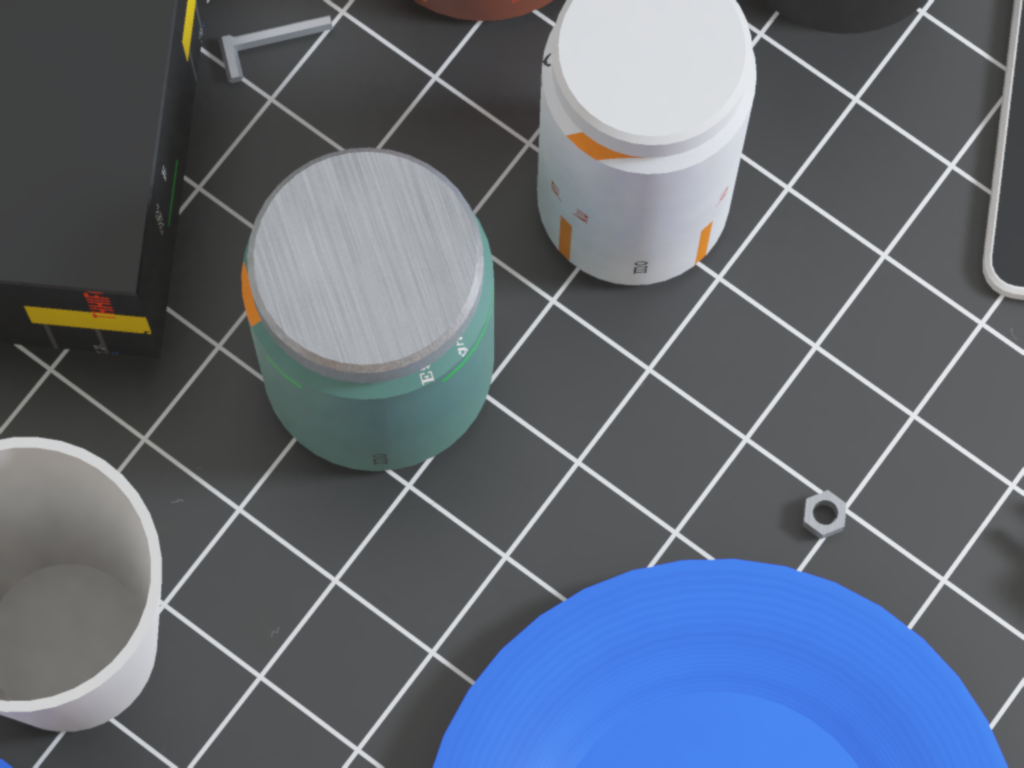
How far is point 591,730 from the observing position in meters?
1.03

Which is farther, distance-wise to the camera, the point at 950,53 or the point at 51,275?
the point at 950,53

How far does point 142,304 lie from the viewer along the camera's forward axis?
1008 millimetres

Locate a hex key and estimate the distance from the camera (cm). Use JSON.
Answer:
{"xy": [265, 38], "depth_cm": 108.9}

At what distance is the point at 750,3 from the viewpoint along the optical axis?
109.8 centimetres

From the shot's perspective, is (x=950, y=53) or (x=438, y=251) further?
(x=950, y=53)

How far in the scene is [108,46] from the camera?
1018 mm

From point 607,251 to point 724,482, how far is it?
0.278 feet

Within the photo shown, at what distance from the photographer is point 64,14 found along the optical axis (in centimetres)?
102.0

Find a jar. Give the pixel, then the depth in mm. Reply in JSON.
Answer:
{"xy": [642, 132], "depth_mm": 941}

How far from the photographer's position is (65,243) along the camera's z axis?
100.0cm

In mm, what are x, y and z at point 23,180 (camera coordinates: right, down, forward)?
(-150, -62, 1006)

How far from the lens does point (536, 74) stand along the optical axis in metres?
1.09

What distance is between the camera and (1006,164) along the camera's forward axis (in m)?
1.07

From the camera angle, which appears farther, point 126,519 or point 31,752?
point 31,752

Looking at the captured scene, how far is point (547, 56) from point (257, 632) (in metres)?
0.21

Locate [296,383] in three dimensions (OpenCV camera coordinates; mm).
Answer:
(-64, 0, 971)

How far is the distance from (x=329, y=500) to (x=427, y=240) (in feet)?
0.42

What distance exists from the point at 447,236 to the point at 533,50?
15.5 centimetres
